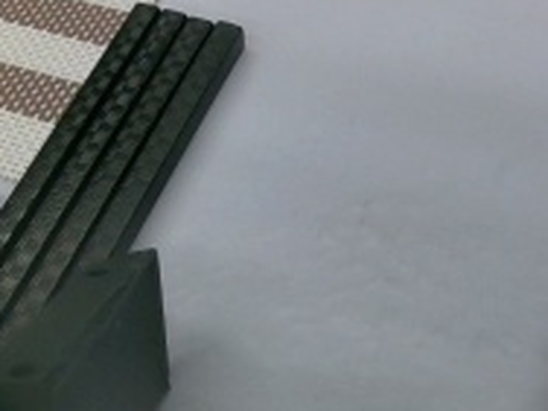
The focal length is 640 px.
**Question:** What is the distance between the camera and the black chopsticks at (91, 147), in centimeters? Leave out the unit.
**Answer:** 12.5

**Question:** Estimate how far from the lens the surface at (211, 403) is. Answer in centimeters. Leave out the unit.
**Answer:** 10.1

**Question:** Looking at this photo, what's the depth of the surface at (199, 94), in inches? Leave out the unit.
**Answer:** 5.1

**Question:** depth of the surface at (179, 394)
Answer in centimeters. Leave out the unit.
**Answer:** 10.3

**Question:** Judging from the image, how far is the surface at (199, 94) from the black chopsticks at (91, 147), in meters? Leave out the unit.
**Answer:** 0.023

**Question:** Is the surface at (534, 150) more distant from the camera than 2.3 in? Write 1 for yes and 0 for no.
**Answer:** 1

